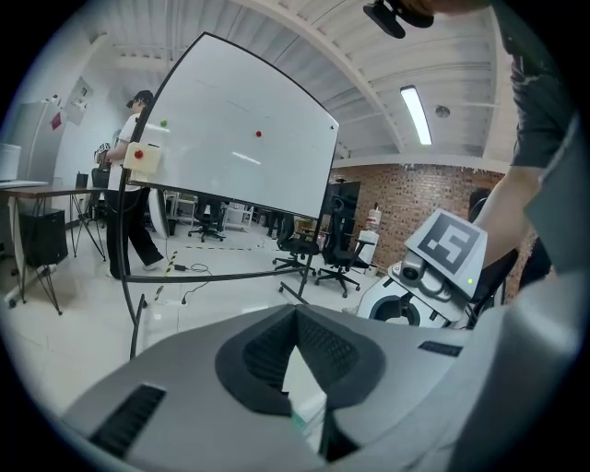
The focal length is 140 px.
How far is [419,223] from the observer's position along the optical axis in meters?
2.286

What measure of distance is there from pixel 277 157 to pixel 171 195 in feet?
10.535

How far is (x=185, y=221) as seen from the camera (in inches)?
128.85

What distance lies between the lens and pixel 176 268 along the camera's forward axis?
1.231 meters

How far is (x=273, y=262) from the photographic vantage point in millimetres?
2237

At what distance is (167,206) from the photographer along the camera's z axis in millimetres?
2583

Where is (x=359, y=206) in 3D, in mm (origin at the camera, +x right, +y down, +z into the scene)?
(1619, -681, 3405)

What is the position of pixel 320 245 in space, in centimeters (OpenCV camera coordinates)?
(63.0, 35.3, 363.1)

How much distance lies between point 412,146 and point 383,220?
192.4cm

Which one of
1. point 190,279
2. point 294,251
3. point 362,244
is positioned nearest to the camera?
point 190,279

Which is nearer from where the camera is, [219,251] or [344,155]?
[219,251]

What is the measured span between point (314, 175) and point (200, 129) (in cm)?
79.3

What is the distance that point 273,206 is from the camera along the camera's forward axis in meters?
0.851

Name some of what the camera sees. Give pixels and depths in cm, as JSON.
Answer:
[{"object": "whiteboard", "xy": [230, 128], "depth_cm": 56.4}]

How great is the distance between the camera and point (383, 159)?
2917mm

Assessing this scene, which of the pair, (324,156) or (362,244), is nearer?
(324,156)

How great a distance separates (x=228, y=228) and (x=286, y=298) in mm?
3253

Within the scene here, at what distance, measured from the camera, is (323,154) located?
1.021m
